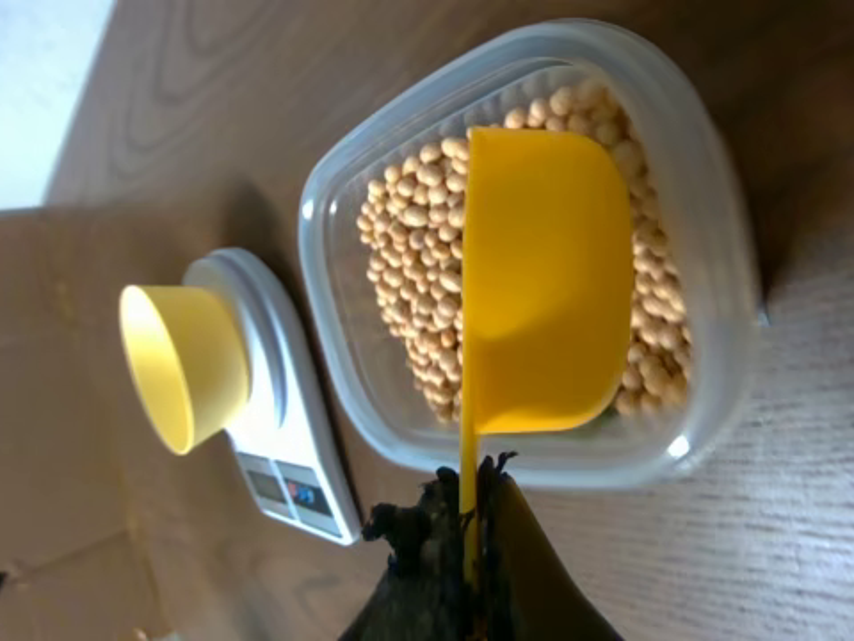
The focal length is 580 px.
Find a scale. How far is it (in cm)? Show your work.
Pixel: (278, 430)
Opposite edges: (226, 249), (309, 533)
Apparent span = sqrt((309 - 226)**2 + (533 - 249)**2) = 296 px
True span ~ 22.0 cm
Distance = focal length * true span / apparent span = 580 * 22.0 / 296 = 43.1 cm
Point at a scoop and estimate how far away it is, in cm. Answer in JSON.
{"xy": [548, 251], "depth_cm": 10.9}
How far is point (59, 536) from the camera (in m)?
0.985
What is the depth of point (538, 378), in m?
0.106
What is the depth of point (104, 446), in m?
1.042
